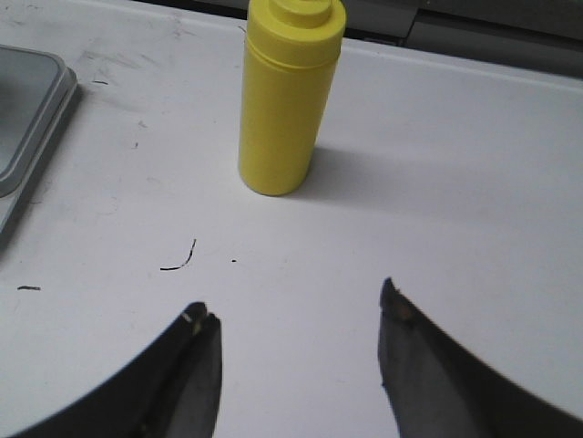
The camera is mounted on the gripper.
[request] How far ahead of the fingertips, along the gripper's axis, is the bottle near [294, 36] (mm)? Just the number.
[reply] 180
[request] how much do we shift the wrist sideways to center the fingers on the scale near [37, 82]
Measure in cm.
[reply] left: 21.4
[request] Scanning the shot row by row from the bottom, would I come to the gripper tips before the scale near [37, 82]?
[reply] yes
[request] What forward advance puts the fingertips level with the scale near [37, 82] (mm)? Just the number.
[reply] 290
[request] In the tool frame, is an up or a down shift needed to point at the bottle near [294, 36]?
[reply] up
